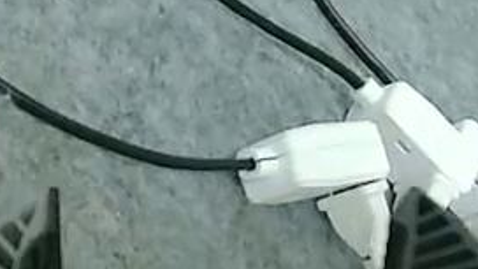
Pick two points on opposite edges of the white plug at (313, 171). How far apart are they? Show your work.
True size ~ 2.4 cm
Endpoints: (303, 127), (320, 196)
Apparent size = sqrt((320 - 303)**2 + (196 - 127)**2) = 71 px
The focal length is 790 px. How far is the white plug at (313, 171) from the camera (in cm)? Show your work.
Distance from the camera = focal length * true size / apparent size = 790 * 2.4 / 71 = 26.7 cm
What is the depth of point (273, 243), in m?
0.265
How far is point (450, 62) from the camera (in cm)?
40.8
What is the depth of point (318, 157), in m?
0.257
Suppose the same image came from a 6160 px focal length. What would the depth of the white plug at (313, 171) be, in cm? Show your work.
Distance from the camera = focal length * true size / apparent size = 6160 * 2.4 / 71 = 208.2 cm
